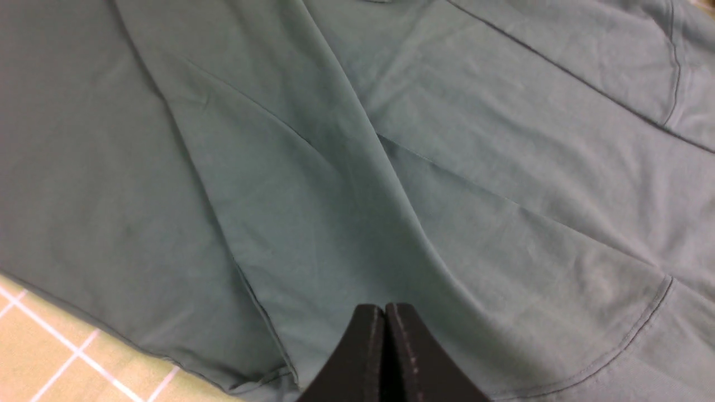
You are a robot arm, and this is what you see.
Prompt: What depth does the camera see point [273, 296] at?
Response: 29 cm

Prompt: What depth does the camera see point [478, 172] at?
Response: 34 cm

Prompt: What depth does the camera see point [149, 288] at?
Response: 29 cm

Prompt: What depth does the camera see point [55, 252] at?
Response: 30 cm

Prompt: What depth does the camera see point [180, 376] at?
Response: 27 cm

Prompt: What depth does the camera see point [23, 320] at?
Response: 28 cm

